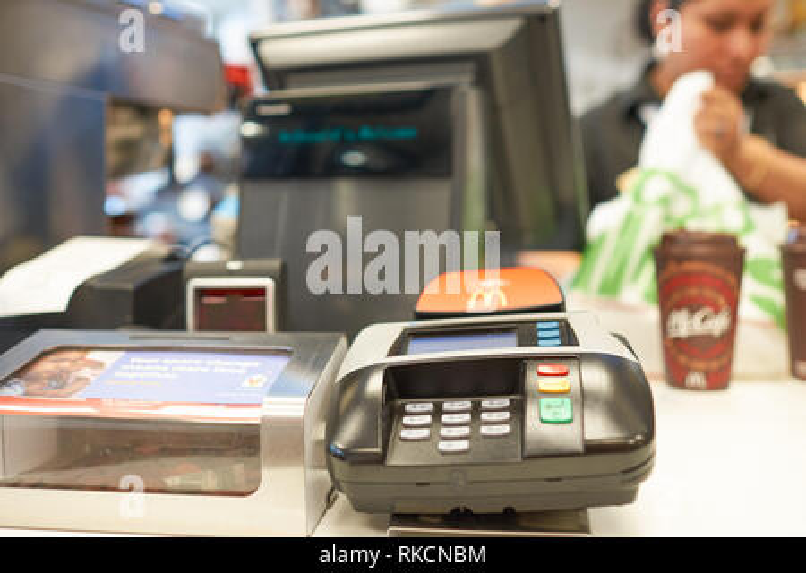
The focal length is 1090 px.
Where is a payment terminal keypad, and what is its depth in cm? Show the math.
Position in the image: (495, 421)
Edges: (389, 444), (581, 401)
Apparent span = sqrt((581 - 389)^2 + (444 - 401)^2) = 197 px
Real span: about 12.1 cm
Distance from the camera = focal length * real span / apparent span = 1090 * 12.1 / 197 = 66.9 cm
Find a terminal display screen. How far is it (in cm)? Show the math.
Position in the image: (350, 136)
Edges: (242, 140), (450, 131)
Apparent span = sqrt((450 - 242)^2 + (140 - 131)^2) = 208 px
Real span: about 21.0 cm
Distance from the camera = focal length * real span / apparent span = 1090 * 21.0 / 208 = 110.0 cm
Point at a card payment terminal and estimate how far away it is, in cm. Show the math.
Position in the image: (491, 416)
Edges: (330, 419), (652, 412)
Apparent span = sqrt((652 - 330)^2 + (419 - 412)^2) = 322 px
Real span: about 19.9 cm
Distance from the camera = focal length * real span / apparent span = 1090 * 19.9 / 322 = 67.4 cm
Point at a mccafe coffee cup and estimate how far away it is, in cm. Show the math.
Position in the image: (699, 307)
Edges: (699, 233), (699, 389)
Apparent span = 389 - 233 = 156 px
Real span: about 13.5 cm
Distance from the camera = focal length * real span / apparent span = 1090 * 13.5 / 156 = 94.3 cm
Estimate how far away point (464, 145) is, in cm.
106.8
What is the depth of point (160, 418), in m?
0.70
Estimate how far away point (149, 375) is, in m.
0.75
